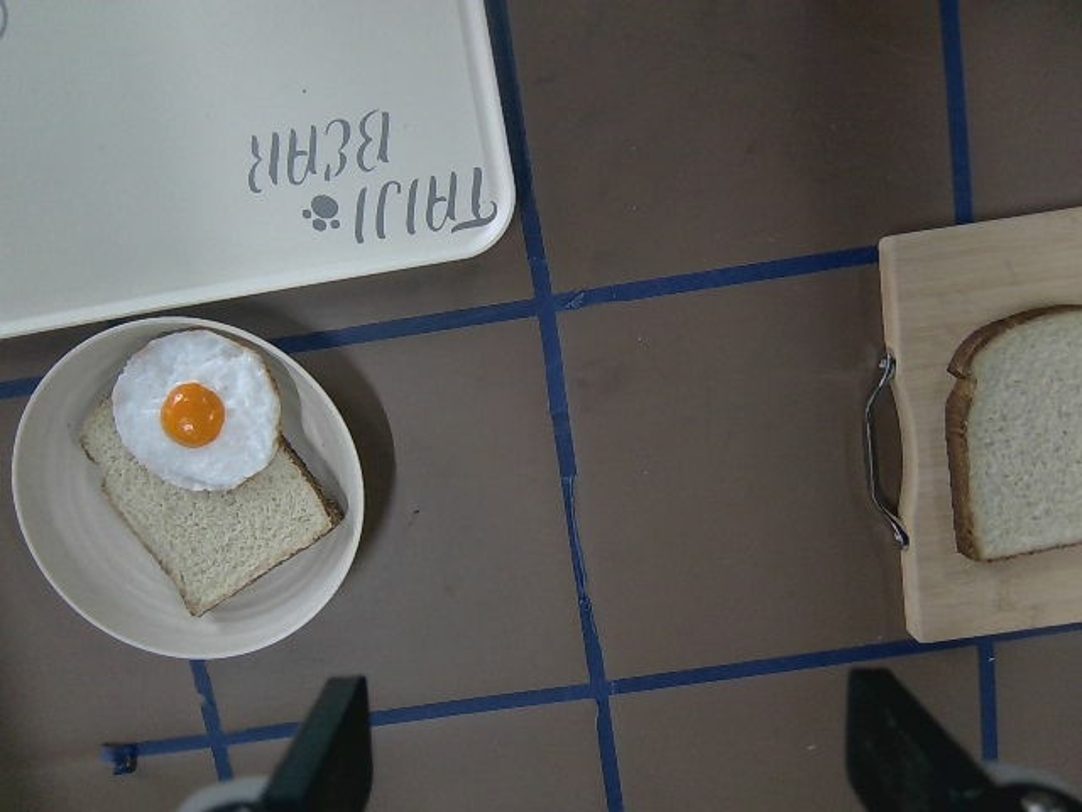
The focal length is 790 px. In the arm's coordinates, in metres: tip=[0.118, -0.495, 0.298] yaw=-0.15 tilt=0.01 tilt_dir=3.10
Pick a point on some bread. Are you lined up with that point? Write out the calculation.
Bread: at (1016, 396)
Where the gripper would land: (574, 446)
Error right in the image ~ 0.241 m
Error up in the image ~ 0.026 m
Image right, in the arm's axes = (cos(yaw), sin(yaw)) = (cos(-0.15), sin(-0.15)) = (0.989, -0.149)
Image up, in the arm's axes = (-sin(yaw), cos(yaw)) = (0.149, 0.989)
Move = error right * image right + error up * image up = 0.241 * (0.989, -0.149) + 0.026 * (0.149, 0.989) = (0.242, -0.010) m
New position = tip + move = (0.118, -0.495) + (0.242, -0.010) = (0.360, -0.505) m
Length of the move = sqrt(0.242**2 + (-0.010)**2) = 0.242 m
Lined up (within 0.02 m)? 0.242 >= 0.02, so no
